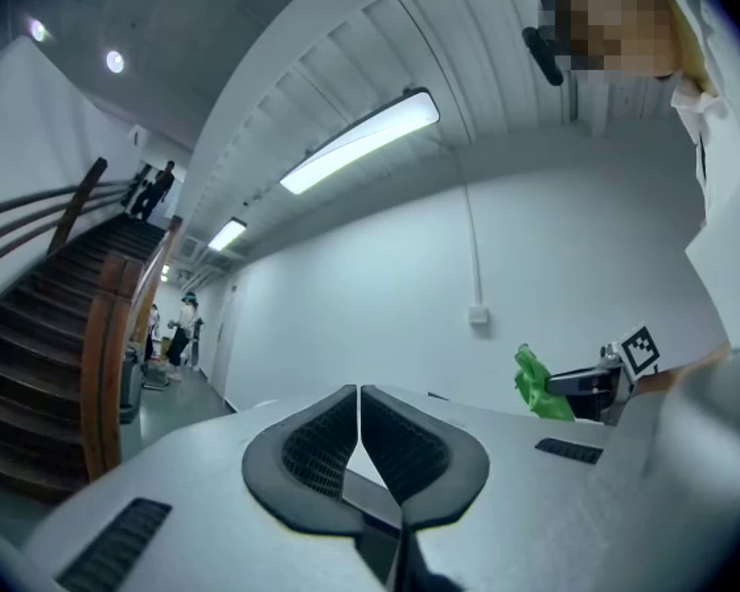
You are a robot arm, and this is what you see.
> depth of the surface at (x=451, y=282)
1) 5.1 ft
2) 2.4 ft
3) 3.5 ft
3)
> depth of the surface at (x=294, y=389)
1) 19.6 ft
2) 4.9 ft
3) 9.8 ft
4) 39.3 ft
2)
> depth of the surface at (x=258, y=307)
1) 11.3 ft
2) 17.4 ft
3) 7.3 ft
3)
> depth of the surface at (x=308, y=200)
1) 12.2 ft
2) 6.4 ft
2)
